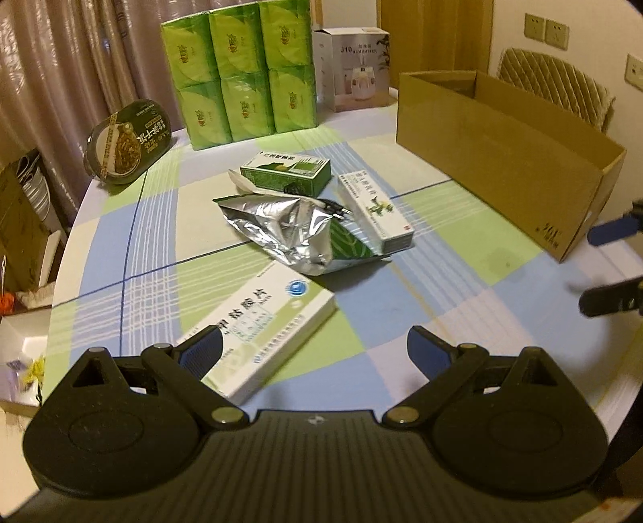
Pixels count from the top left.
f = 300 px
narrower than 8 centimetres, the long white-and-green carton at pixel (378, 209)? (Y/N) Y
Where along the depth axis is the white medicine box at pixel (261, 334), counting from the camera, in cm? roughly 22.6 centimetres
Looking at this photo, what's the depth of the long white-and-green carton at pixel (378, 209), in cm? roughly 32.3 centimetres
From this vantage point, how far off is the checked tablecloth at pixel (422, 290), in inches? roughly 10.8 inches
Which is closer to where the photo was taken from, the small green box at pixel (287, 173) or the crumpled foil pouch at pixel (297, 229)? the crumpled foil pouch
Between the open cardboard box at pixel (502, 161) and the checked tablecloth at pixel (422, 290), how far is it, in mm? roughly 198 millimetres
